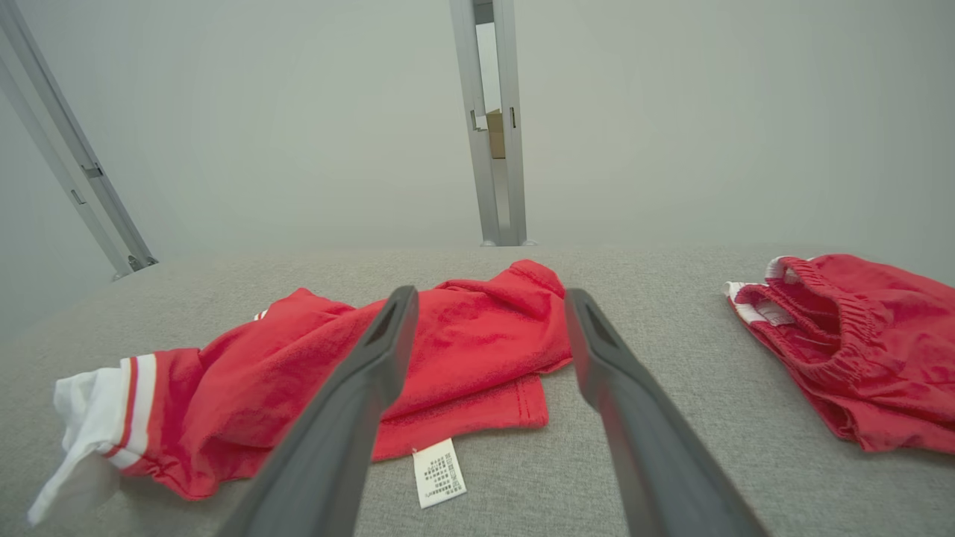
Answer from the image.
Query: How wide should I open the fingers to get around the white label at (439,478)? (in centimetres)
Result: 2.5 centimetres
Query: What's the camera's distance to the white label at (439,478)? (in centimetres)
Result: 20.4 centimetres
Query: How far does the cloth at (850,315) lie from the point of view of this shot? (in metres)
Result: 0.197 metres
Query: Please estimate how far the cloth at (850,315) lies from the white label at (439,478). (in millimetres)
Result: 248 millimetres
